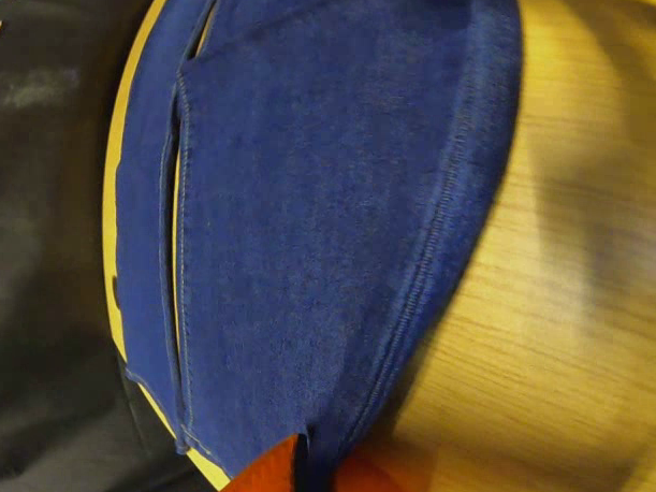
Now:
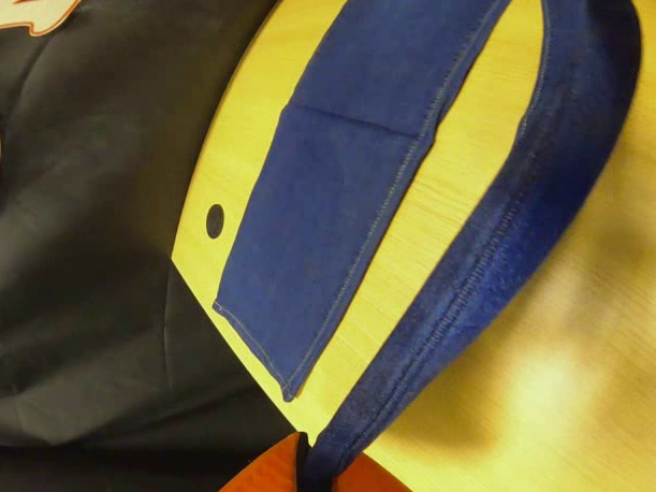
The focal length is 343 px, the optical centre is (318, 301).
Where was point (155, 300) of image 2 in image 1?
[111, 382]
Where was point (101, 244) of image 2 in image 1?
[37, 334]
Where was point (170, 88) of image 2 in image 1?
[45, 188]
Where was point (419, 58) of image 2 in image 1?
[144, 93]
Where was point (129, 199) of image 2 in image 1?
[46, 290]
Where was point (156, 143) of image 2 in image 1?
[51, 237]
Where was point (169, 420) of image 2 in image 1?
[159, 487]
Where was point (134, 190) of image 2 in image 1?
[48, 282]
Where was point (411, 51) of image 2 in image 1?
[142, 90]
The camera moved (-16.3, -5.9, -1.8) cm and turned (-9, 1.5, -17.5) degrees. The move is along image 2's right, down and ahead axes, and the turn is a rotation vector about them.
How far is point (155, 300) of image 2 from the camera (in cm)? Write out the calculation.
Same point in image 1: (111, 382)
Lens distortion: too large to triangulate
Depth by eye ≈ 62.2 cm
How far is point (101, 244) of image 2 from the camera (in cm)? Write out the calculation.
Same point in image 1: (37, 334)
Lens distortion: too large to triangulate
Depth by eye ≈ 47.2 cm
